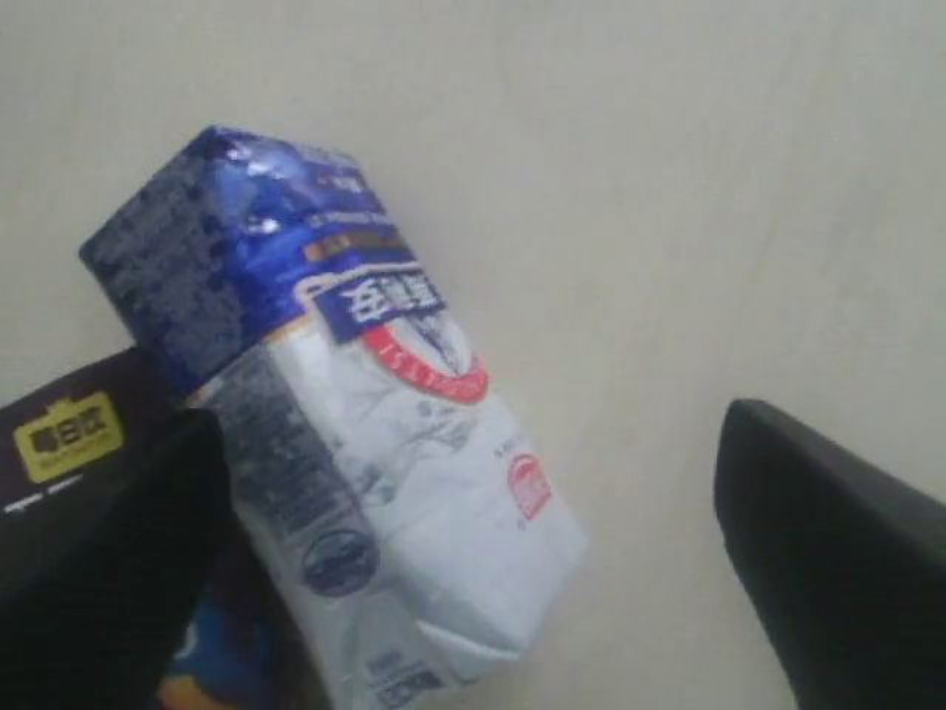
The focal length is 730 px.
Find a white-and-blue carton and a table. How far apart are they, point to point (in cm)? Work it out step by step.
White-and-blue carton: pixel (371, 445), depth ≈ 12.0 cm
Table: pixel (665, 222), depth ≈ 16.8 cm
Gap across the image ≈ 7.5 cm
Depth gap = 16.8 - 12.0 = 4.8 cm
Straight-line distance = sqrt(gap across the image^2 + depth gap^2) = sqrt(7.5^2 + 4.8^2) = 8.9 cm
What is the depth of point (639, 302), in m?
0.168
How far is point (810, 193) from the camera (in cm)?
16.4
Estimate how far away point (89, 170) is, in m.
0.190
